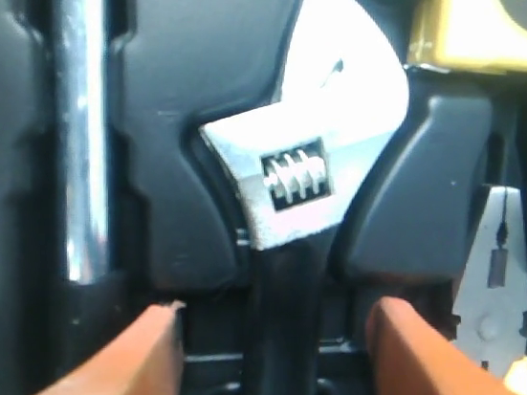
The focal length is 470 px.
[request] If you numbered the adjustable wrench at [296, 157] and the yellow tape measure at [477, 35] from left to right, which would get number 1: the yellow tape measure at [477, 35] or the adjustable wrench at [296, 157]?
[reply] The adjustable wrench
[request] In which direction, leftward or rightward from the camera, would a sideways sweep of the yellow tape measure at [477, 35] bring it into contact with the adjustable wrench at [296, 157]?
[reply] Leftward
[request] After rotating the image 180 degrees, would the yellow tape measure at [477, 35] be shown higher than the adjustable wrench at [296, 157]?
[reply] No
